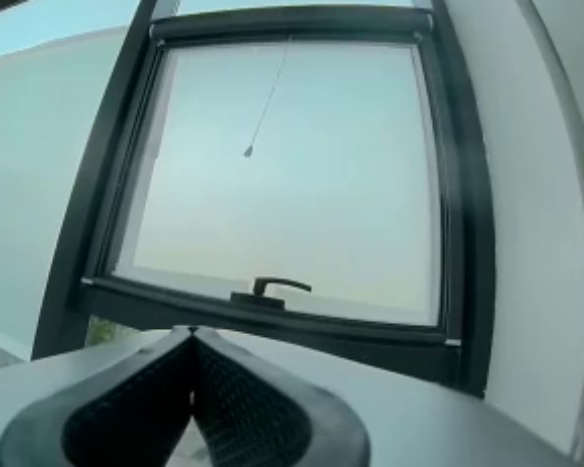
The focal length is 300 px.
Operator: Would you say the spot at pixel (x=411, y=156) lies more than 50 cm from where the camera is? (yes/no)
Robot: Yes
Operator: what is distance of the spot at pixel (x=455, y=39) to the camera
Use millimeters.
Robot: Looks like 704 mm.
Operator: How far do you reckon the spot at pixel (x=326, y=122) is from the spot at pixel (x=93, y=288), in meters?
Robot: Straight line: 0.721 m.
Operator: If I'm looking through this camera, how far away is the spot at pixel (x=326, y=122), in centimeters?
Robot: Approximately 78.6 cm.
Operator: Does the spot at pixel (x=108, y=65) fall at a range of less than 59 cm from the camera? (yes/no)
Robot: No
